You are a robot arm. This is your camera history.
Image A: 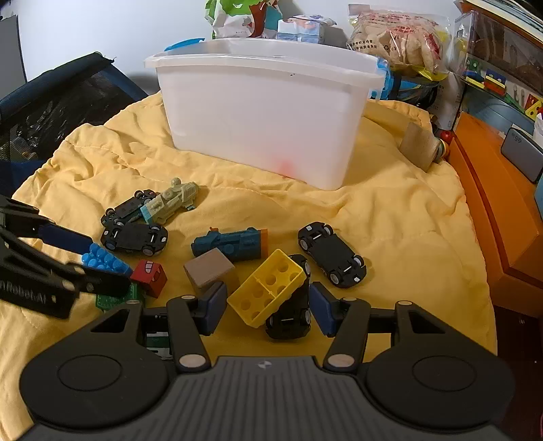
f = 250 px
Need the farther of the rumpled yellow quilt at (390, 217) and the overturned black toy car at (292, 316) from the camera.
The rumpled yellow quilt
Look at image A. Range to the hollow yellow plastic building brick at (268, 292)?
5.8 inches
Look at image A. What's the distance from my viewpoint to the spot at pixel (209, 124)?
10.9 inches
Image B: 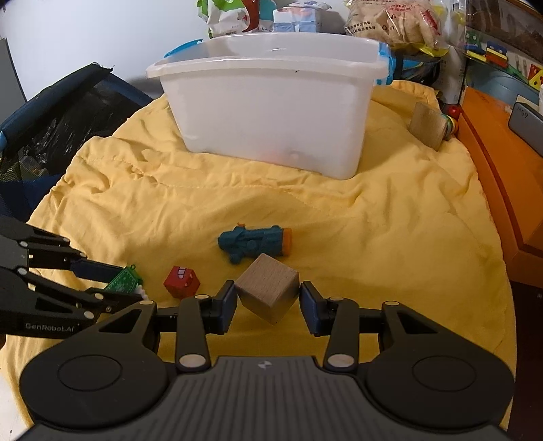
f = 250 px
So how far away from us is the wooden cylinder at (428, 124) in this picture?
11.8 inches
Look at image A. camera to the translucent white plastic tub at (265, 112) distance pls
9.3 inches
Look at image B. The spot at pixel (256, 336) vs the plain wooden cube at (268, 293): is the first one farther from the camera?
Yep
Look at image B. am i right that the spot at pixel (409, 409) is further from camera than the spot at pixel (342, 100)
Nope
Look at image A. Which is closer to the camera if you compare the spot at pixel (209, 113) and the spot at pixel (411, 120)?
The spot at pixel (209, 113)
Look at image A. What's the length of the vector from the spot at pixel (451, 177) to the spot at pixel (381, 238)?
7.2 inches
